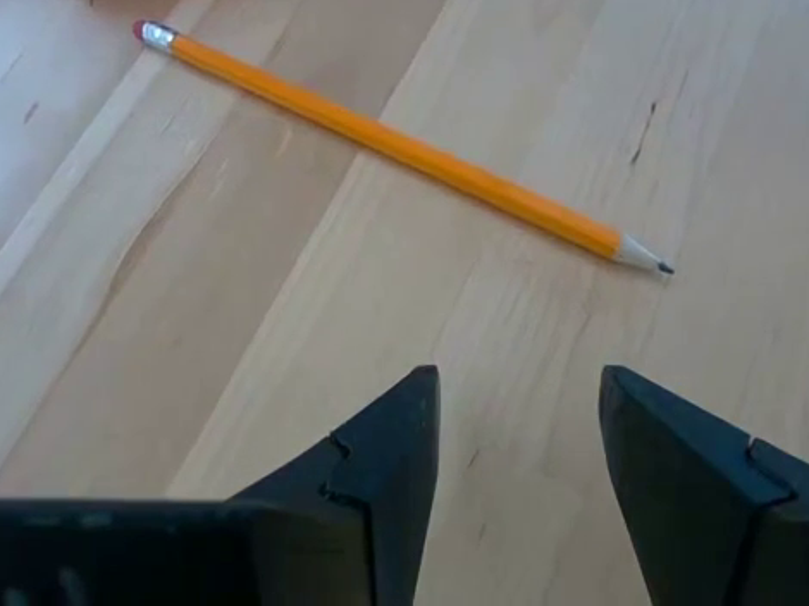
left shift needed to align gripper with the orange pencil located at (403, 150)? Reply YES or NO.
YES.
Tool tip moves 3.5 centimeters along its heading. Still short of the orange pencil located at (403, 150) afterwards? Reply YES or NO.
YES.
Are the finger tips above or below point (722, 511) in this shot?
Above.
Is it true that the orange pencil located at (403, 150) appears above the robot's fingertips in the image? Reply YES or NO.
YES.
